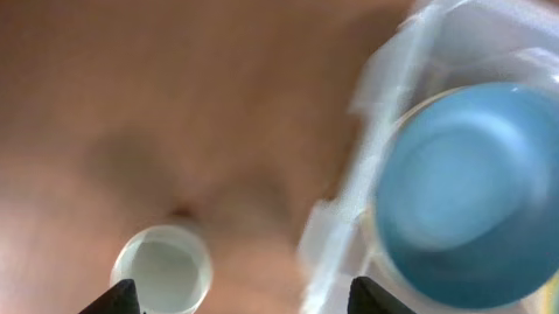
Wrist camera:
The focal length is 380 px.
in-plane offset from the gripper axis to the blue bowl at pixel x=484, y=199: right: 235 millimetres and down: 123 millimetres
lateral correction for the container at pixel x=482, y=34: right: 187 millimetres
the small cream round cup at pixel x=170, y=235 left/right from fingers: left: 72 millimetres
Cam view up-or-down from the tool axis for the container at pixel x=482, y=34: up
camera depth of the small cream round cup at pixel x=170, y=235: 356 millimetres
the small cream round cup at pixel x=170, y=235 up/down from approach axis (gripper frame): down: 144 millimetres
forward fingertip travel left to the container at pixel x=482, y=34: 244 millimetres
